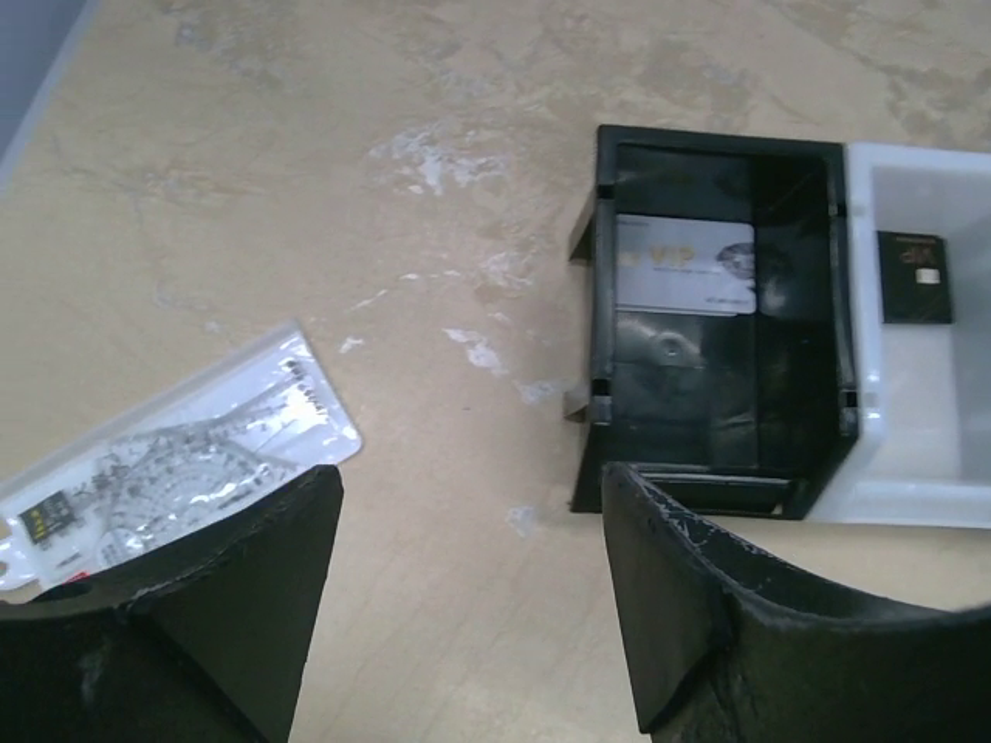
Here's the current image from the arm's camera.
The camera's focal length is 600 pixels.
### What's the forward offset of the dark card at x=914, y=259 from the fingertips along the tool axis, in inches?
8.1 in

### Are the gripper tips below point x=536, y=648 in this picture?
no

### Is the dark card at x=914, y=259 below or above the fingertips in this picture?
above

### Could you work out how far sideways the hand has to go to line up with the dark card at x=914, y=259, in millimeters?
right by 252 mm

